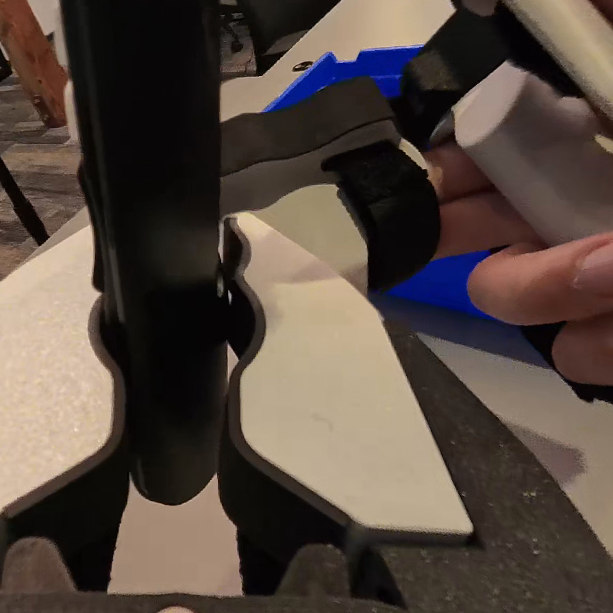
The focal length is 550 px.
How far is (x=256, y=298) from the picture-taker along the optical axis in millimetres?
100

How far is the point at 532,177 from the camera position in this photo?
14.5cm

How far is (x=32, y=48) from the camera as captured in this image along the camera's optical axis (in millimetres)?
2561

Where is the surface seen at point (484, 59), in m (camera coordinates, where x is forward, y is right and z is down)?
(0.154, 0.044, -0.066)

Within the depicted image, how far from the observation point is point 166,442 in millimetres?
101

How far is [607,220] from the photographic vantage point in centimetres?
14.6

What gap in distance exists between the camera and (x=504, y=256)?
0.15 metres

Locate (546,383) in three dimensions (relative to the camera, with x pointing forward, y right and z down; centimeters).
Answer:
(36.3, 12.8, 4.1)

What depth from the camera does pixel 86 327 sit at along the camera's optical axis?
0.283 ft

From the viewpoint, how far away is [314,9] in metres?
1.41

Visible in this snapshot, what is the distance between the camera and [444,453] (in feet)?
0.26
